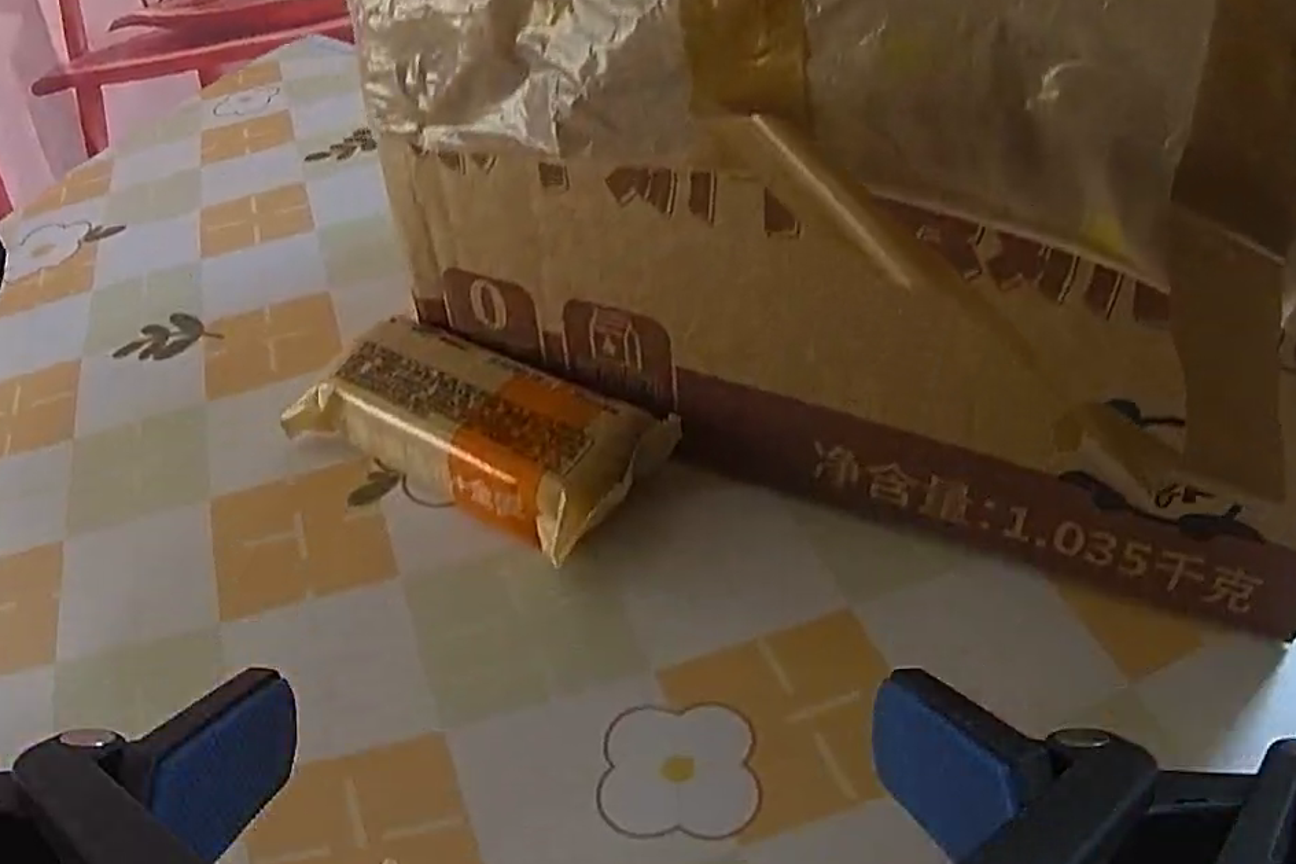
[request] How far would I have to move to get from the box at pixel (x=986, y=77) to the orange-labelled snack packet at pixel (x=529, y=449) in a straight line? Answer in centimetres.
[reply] ~15.6 cm.
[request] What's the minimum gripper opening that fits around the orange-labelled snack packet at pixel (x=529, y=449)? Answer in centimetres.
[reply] ~4.4 cm.
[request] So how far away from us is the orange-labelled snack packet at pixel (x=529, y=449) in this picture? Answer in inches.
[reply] ~11.1 in.
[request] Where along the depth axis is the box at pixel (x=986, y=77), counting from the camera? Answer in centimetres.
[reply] ~18.6 cm.
